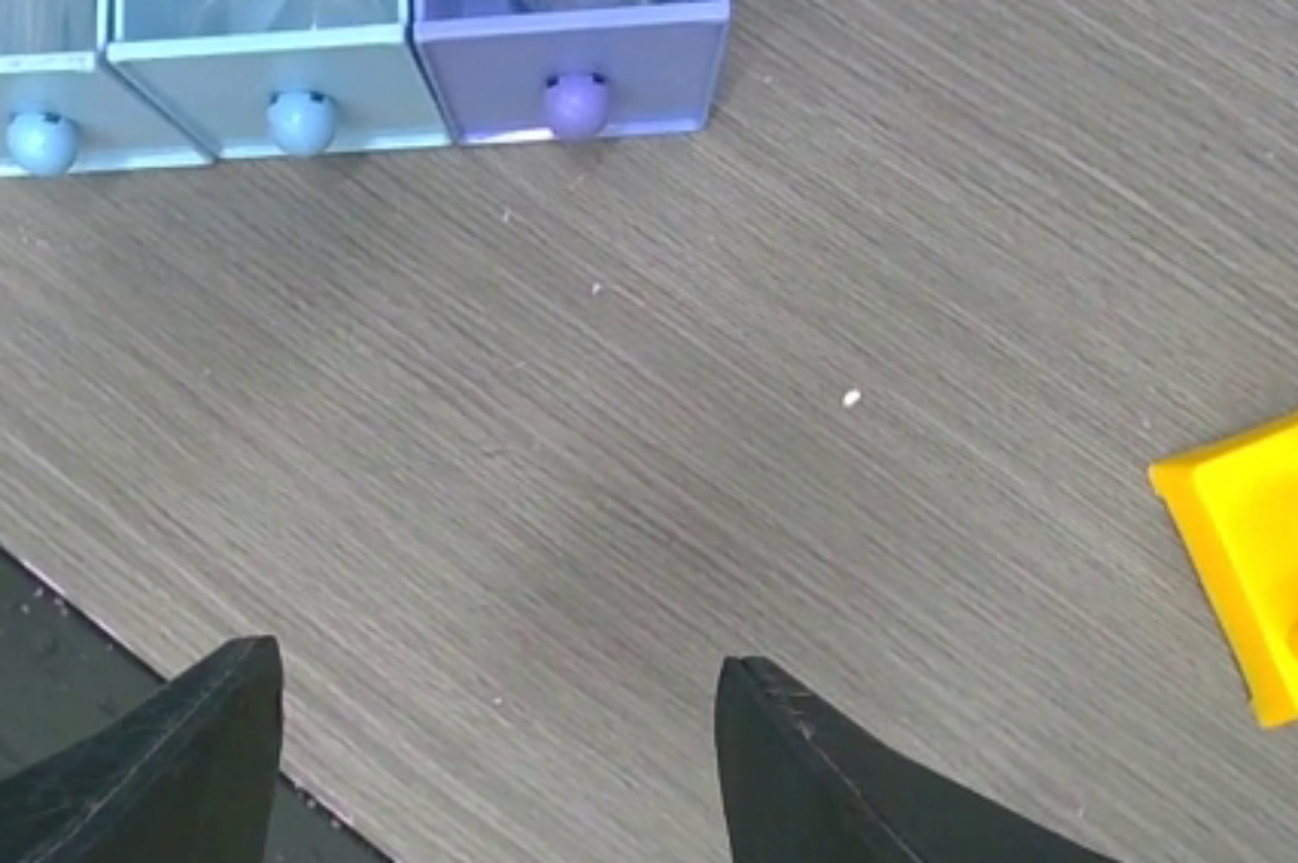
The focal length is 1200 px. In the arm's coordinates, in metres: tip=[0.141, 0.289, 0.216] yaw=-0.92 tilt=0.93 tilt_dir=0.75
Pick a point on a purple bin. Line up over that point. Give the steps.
Purple bin: pixel (621, 71)
Where the gripper would land: (598, 635)
Gap right in the image ≈ 0.009 m
Gap up in the image ≈ 0.146 m
Image right, in the arm's axes = (cos(yaw), sin(yaw)) = (cos(-0.92), sin(-0.92)) = (0.606, -0.796)
Image up, in the arm's axes = (-sin(yaw), cos(yaw)) = (0.796, 0.606)
Move = gap right · image right + gap up · image up = 0.009 · (0.606, -0.796) + 0.146 · (0.796, 0.606) = (0.122, 0.081) m
Target = tip + move = (0.141, 0.289) + (0.122, 0.081) = (0.263, 0.370) m
Distance to move = √(0.122² + 0.081²) = 0.146 m
Lined up before moving (within 0.02 m)? 0.146 ≥ 0.02, so no
